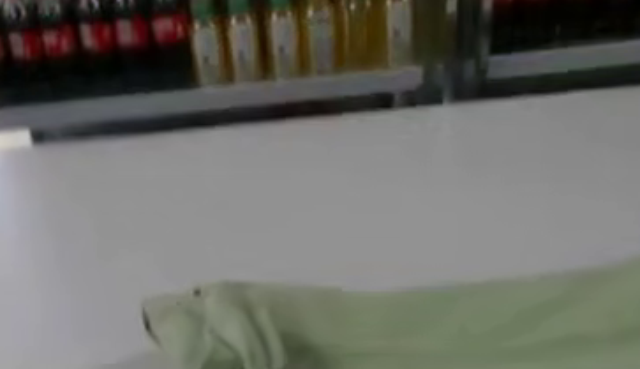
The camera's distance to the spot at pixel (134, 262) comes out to 37.2 centimetres.
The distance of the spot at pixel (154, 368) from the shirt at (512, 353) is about 17.1 centimetres.
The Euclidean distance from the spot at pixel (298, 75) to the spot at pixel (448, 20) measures 28.0 centimetres.
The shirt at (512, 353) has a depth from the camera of 28.1 centimetres.
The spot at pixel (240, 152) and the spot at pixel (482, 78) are 65.3 centimetres apart.
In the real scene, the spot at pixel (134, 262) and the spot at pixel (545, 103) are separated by 45.8 centimetres, point to point.
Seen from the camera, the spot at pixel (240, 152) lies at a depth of 55.6 centimetres.
